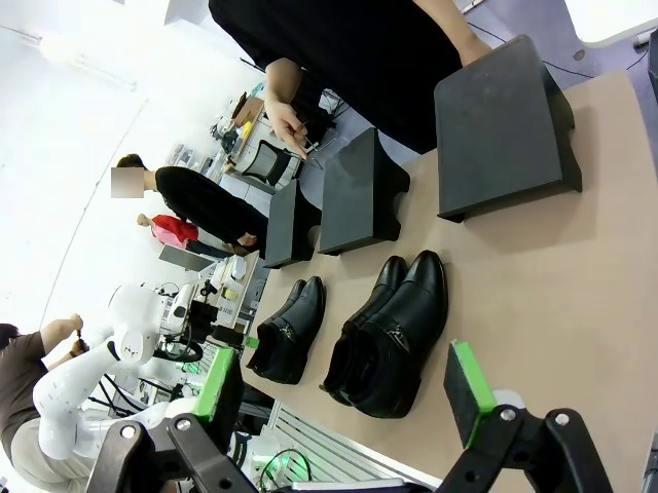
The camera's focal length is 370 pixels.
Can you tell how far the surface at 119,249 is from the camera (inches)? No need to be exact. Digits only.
183
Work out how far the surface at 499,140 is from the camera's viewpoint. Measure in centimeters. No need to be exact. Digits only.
46
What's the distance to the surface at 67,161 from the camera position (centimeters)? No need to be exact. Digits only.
422
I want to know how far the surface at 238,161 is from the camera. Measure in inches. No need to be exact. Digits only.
169
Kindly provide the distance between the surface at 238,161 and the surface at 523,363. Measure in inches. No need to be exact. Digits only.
169
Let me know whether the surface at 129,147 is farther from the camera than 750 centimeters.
no
